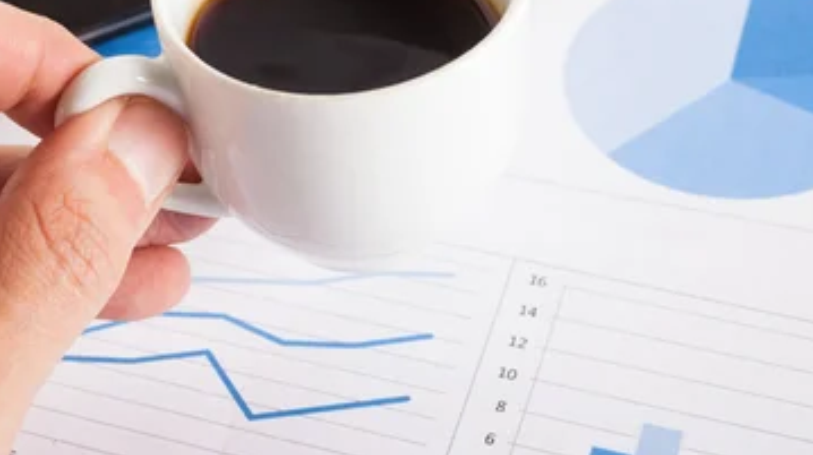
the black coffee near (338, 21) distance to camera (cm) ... 43.2
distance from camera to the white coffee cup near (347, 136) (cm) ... 38.9
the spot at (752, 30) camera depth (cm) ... 50.0
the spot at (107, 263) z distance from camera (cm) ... 39.3
